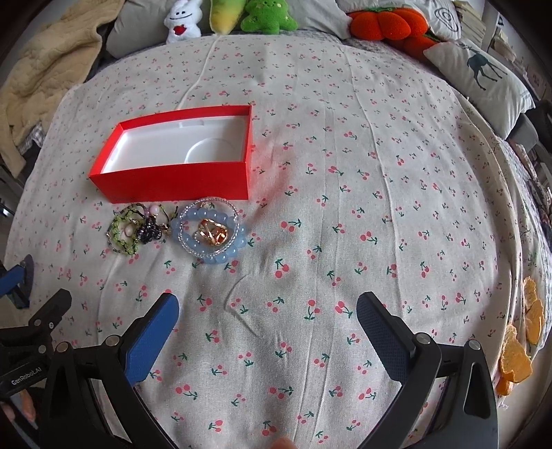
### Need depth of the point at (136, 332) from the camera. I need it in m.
0.067

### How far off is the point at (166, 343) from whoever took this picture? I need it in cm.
15.3

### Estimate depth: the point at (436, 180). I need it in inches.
9.1

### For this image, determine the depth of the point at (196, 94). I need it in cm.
28.8

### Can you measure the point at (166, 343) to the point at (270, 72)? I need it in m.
0.432

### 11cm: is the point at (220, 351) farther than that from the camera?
Yep.

